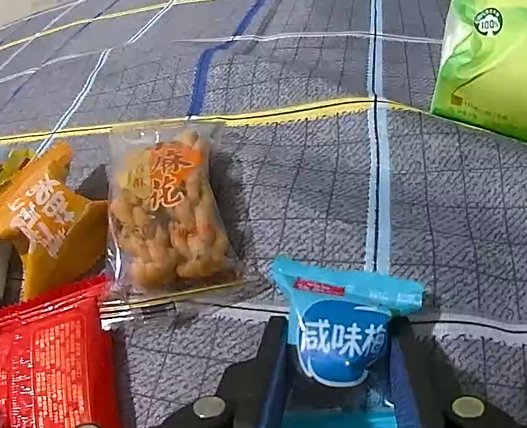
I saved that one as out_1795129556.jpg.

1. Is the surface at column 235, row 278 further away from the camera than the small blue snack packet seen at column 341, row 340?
Yep
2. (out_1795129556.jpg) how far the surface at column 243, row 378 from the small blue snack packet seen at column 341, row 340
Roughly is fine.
Approx. 3 centimetres
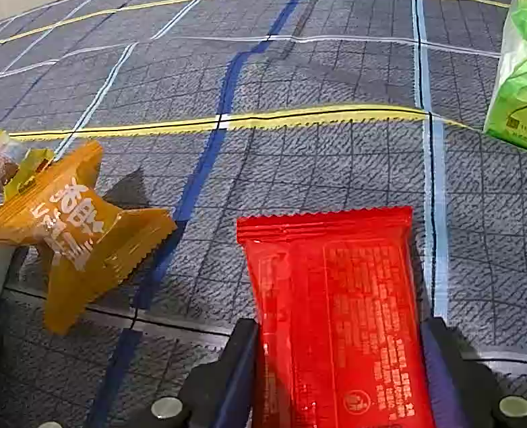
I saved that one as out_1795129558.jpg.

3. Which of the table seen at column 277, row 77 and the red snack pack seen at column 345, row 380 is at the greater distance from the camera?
The table
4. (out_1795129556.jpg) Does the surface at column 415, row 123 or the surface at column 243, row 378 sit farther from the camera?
The surface at column 415, row 123
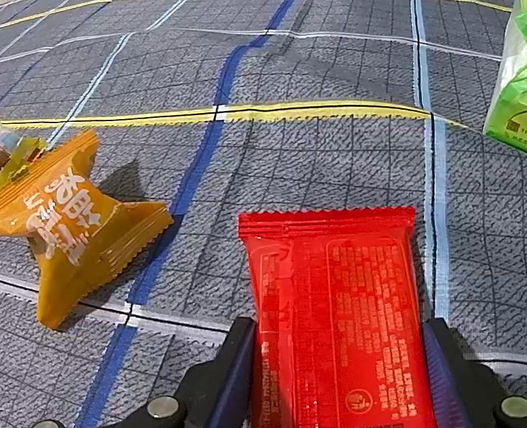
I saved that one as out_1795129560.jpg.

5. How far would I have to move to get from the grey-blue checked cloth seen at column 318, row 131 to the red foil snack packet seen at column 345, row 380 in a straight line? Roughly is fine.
Approx. 12 centimetres
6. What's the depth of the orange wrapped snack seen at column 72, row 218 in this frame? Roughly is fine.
Approx. 13 centimetres
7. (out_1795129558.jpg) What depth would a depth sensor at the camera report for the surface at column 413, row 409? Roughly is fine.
Approx. 9 centimetres
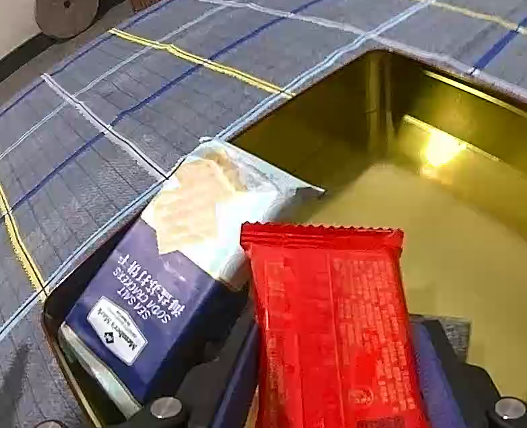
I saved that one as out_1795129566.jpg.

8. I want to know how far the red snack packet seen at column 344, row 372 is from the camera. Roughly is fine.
Approx. 10 centimetres
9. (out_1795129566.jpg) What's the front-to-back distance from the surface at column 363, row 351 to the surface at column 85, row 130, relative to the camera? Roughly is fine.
Approx. 24 centimetres
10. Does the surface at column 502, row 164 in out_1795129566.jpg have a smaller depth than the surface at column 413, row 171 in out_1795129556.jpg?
Nope
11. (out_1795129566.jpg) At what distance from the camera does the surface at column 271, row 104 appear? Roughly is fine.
Approx. 30 centimetres
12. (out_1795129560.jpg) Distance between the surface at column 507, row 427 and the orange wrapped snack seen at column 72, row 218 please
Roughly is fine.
Approx. 14 centimetres
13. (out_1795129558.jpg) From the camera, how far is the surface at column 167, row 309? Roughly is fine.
Approx. 14 centimetres
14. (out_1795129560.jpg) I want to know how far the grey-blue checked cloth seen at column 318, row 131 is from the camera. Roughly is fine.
Approx. 19 centimetres
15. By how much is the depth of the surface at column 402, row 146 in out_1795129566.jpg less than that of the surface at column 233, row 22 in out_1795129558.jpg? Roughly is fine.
7 centimetres
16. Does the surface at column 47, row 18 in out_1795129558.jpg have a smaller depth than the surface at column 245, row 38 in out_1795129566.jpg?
Nope
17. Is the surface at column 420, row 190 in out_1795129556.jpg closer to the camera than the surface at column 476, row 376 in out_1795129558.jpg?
Nope
